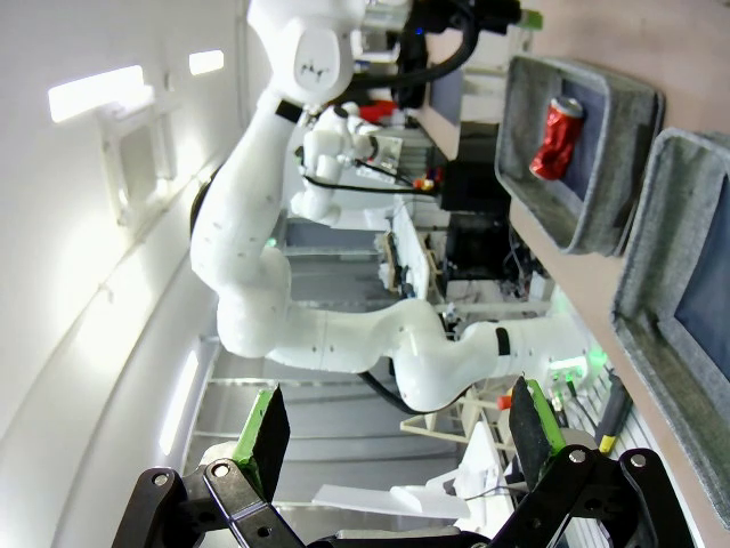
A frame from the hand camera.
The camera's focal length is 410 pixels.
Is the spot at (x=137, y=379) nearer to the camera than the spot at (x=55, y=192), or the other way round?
the spot at (x=55, y=192)
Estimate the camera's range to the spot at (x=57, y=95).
about 5.1 feet
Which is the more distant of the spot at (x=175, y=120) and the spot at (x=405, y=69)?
the spot at (x=175, y=120)
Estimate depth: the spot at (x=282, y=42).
about 1.3 feet
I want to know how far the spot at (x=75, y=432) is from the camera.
about 5.5 feet
